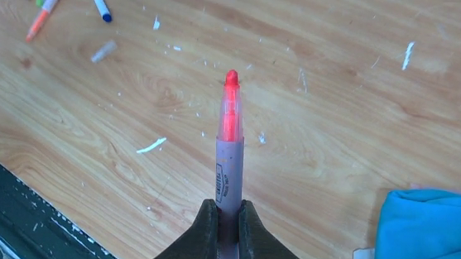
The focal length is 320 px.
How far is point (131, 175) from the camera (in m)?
0.323
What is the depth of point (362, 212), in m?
0.263
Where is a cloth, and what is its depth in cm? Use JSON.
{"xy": [432, 229], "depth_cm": 22.0}
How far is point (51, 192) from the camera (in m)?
0.343
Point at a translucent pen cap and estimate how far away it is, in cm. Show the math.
Pixel: (230, 122)
Edge pixels: (230, 70), (230, 141)
Apparent size = 141 - 70 = 71 px
Physical size ≈ 2.6 cm
Distance = focal length · physical size / apparent size = 320 · 2.6 / 71 = 11.7 cm
